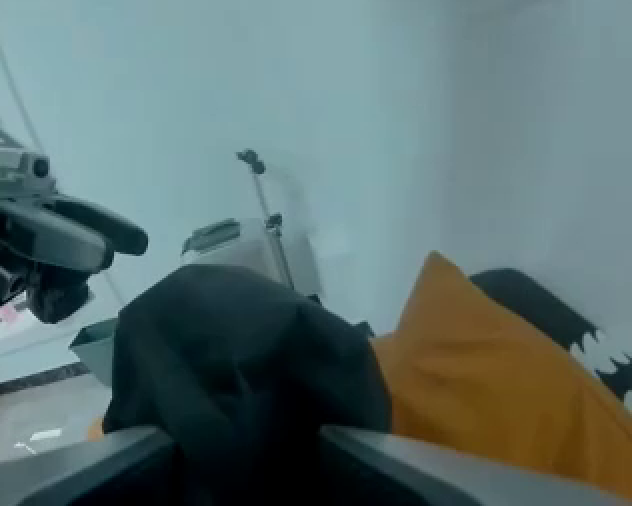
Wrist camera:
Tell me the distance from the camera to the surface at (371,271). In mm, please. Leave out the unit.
993

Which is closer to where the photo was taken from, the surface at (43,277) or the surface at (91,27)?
surface at (43,277)

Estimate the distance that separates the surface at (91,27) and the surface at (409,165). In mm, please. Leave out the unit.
1050

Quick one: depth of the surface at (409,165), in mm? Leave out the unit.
707

